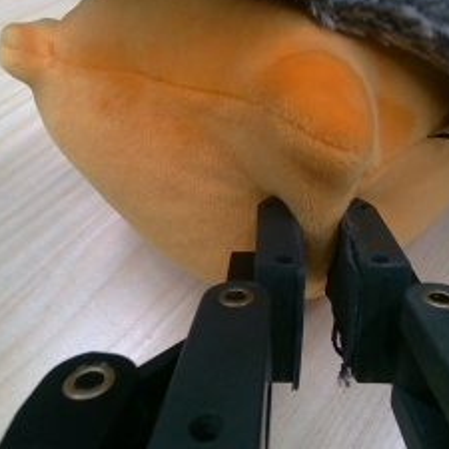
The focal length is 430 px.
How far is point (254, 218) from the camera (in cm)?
10.1
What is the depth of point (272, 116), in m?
0.09
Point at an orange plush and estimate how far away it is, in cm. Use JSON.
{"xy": [218, 106], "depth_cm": 9.1}
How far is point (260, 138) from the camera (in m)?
0.09
